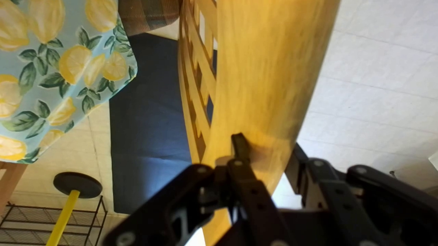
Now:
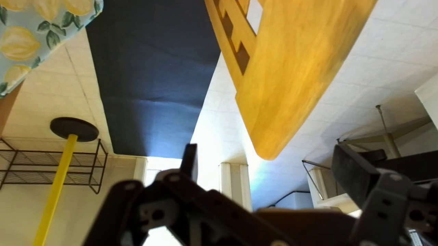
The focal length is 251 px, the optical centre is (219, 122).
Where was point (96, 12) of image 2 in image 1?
[130, 77]
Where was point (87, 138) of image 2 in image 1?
[89, 194]
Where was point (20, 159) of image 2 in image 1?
[15, 214]
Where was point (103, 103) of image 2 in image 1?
[112, 159]
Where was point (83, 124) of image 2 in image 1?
[88, 180]
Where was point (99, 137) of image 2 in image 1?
[101, 194]
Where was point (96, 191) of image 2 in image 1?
out of view
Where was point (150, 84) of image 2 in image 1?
[162, 142]
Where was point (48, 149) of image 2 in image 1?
[46, 205]
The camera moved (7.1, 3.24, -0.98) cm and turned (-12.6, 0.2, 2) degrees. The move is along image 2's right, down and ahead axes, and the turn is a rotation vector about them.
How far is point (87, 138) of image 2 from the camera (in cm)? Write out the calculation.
Same point in image 1: (89, 194)
Lens distortion: small
Without the rotation = (89, 194) rotated by (12.6, -0.2, -2) degrees = (95, 141)
Shift in x = 95 - 87 = 8 px, too small to triangulate
Depth by eye ≈ 220.4 cm
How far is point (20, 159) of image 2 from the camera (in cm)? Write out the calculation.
Same point in image 1: (15, 214)
Lens distortion: small
Without the rotation = (15, 214) rotated by (12.6, -0.2, -2) degrees = (27, 162)
Shift in x = 27 - 20 = 7 px, too small to triangulate
Depth by eye ≈ 236.6 cm
